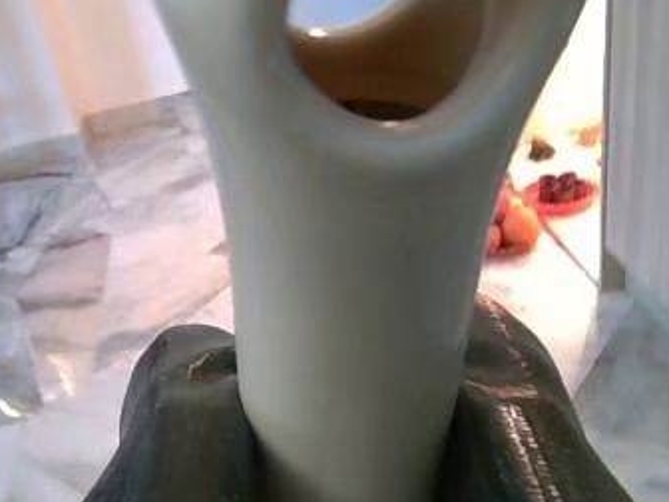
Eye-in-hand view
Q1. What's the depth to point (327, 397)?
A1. 2.7 in

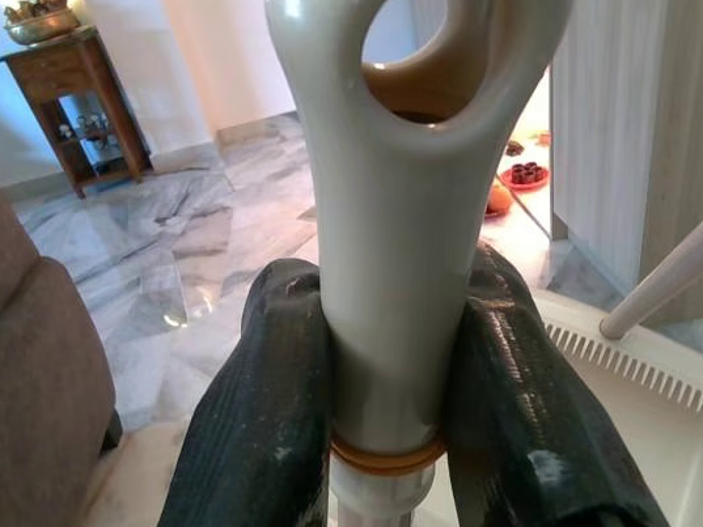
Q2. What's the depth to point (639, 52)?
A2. 35.1 in

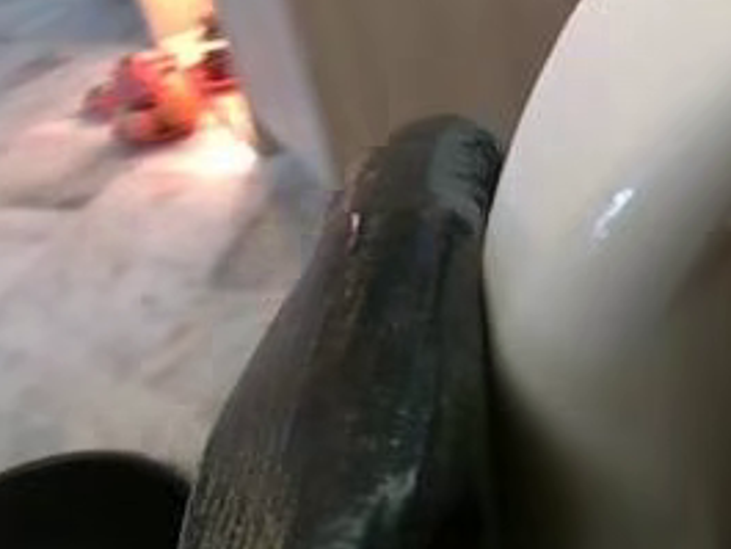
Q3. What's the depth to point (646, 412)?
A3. 2.4 in

